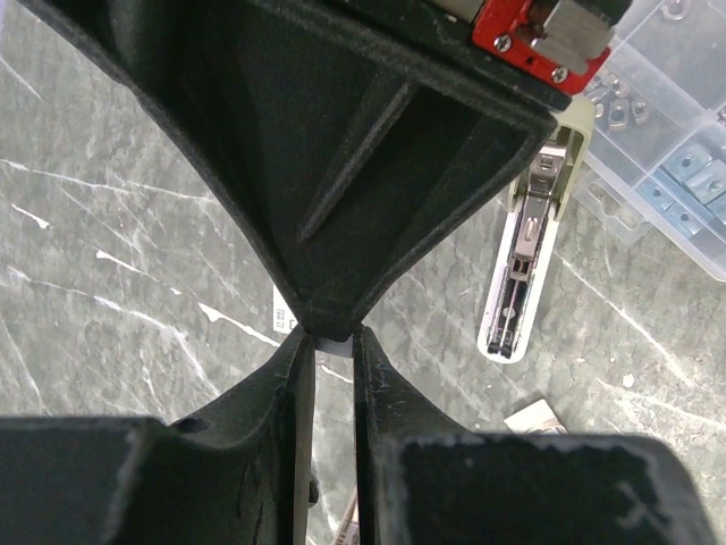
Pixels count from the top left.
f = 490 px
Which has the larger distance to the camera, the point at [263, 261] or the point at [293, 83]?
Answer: The point at [263, 261]
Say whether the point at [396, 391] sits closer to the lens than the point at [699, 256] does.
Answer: Yes
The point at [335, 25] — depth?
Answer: 6 centimeters
